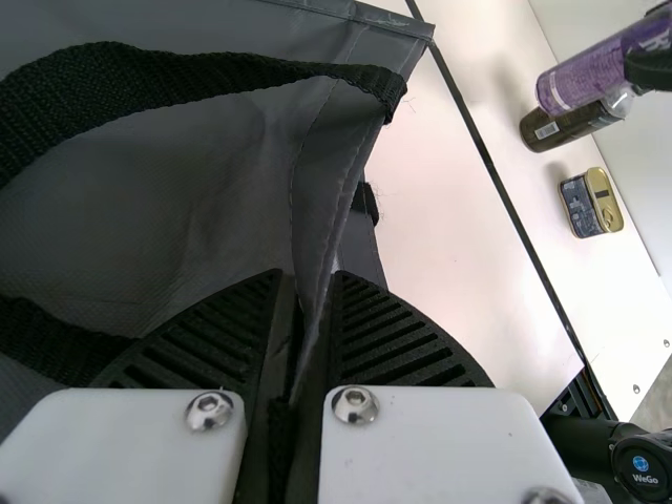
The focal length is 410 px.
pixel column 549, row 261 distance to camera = 57.5cm
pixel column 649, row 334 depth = 66.1cm
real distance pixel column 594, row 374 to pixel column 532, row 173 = 29.7cm
